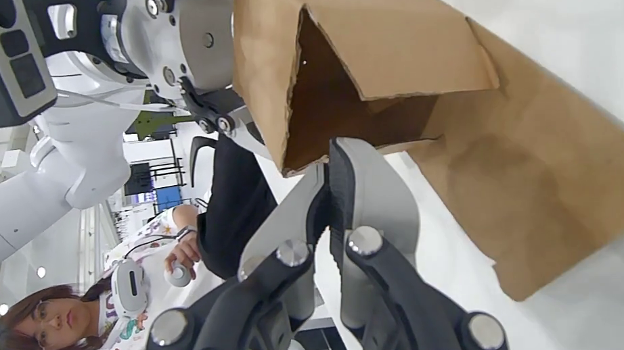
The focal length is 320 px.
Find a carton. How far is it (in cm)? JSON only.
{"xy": [340, 47], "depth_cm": 10.6}
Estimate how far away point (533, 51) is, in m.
0.120
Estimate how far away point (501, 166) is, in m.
0.139
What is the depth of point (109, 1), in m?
0.195
